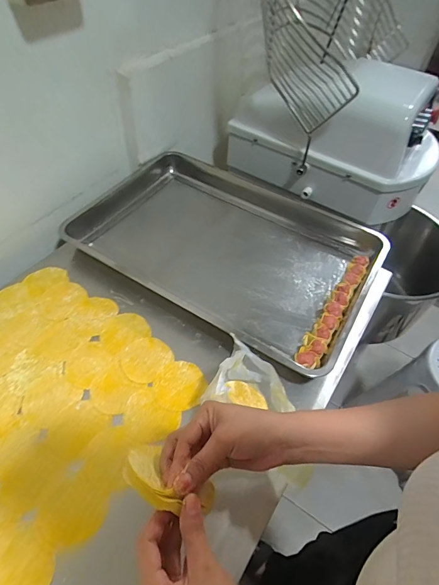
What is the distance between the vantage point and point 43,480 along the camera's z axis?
473mm

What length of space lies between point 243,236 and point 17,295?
0.474 metres

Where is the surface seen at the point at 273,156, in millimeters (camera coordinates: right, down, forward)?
(144, -365, 950)

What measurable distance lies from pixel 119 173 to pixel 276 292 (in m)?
0.475

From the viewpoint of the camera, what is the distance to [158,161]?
90.3 cm

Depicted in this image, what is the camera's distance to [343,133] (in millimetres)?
791

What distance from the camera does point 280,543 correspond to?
3.704 feet

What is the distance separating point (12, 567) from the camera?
1.369ft

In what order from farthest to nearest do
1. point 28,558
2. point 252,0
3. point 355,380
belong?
point 355,380 → point 252,0 → point 28,558

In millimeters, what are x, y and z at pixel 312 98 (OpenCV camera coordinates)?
(210, -440, 802)

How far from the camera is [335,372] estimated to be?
59.3 centimetres

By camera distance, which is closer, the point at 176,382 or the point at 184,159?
the point at 176,382

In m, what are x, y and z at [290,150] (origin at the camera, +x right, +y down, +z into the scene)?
(0.182, -0.366, 0.909)

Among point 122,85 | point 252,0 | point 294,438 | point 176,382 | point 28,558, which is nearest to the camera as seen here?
point 294,438

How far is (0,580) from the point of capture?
0.410 m

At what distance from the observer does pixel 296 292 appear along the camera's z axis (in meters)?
0.707

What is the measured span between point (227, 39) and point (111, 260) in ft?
2.272

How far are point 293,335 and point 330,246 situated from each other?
0.263 meters

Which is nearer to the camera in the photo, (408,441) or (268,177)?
(408,441)

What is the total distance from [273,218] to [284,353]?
1.171 ft

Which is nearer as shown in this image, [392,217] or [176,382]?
[176,382]

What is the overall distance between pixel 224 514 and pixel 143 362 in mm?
252

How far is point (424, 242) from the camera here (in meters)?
1.103
